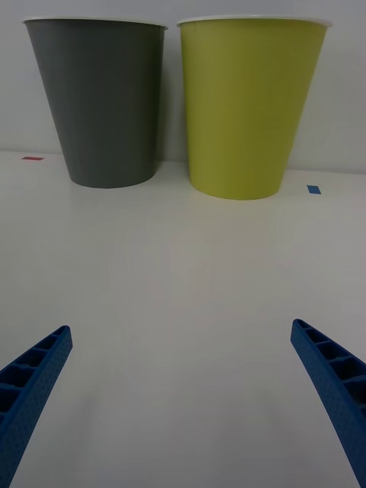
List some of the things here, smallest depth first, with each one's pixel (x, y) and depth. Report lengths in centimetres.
yellow-green paper cup: [247, 79], 37.1 cm
dark gray paper cup: [101, 78], 40.0 cm

